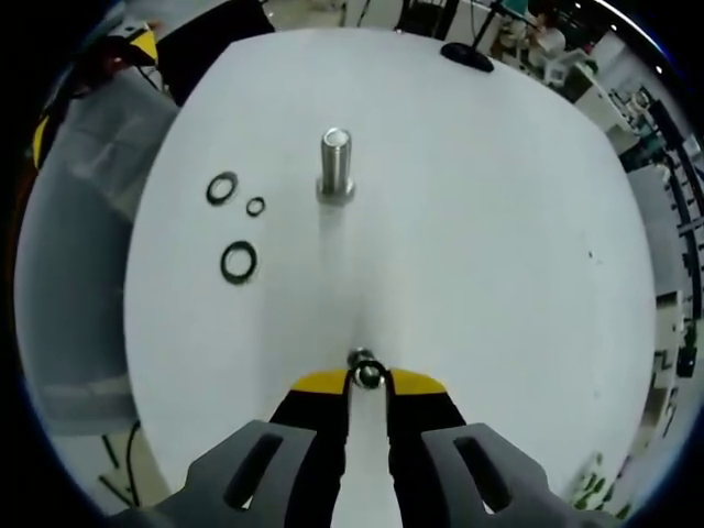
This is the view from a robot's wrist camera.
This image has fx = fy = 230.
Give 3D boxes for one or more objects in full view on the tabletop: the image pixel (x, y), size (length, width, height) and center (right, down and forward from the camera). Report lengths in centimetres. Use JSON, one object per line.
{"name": "silver metal bolt", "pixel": [334, 186], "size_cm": [2.6, 2.5, 6.5], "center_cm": [-1.2, -6.4, 15.7]}

